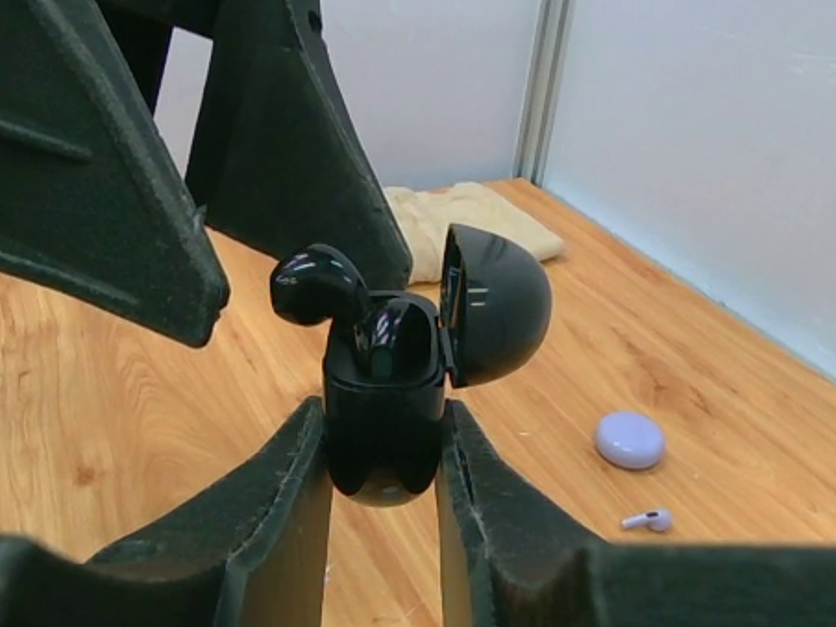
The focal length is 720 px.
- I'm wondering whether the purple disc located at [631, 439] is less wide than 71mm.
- Yes.
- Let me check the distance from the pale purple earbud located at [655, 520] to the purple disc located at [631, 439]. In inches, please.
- approx 2.6in
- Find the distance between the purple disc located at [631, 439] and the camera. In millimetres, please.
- 512mm, roughly.
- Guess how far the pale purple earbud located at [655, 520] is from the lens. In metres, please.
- 0.462m or so.
